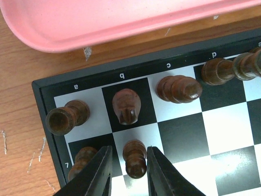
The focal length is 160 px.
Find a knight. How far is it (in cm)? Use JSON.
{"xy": [126, 106], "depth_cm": 7.1}
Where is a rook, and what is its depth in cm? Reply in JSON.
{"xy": [65, 118], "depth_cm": 7.7}
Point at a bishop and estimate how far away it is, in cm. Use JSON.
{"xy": [178, 87], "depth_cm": 7.1}
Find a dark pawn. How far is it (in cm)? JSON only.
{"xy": [135, 161], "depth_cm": 8.6}
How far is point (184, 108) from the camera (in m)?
0.11
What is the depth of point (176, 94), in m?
0.07
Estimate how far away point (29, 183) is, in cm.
12.8
